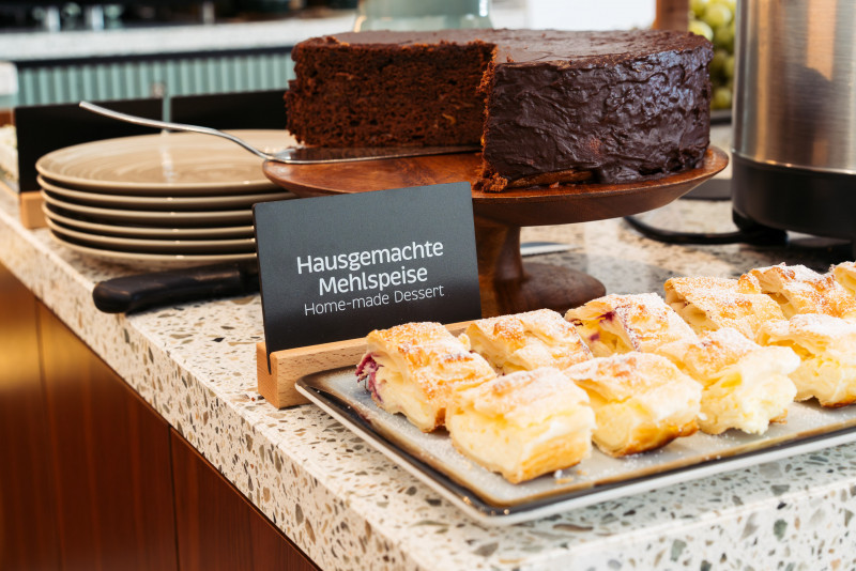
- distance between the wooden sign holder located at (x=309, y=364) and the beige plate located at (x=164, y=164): 36.1 centimetres
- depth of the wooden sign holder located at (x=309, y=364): 82.0 centimetres
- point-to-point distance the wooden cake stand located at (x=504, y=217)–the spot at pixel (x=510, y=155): 4.1 centimetres
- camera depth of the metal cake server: 105.6 centimetres
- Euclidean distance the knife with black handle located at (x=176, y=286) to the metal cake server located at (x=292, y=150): 13.3 centimetres
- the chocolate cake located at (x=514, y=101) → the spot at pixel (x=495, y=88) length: 1.4 centimetres
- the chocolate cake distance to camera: 93.3 centimetres
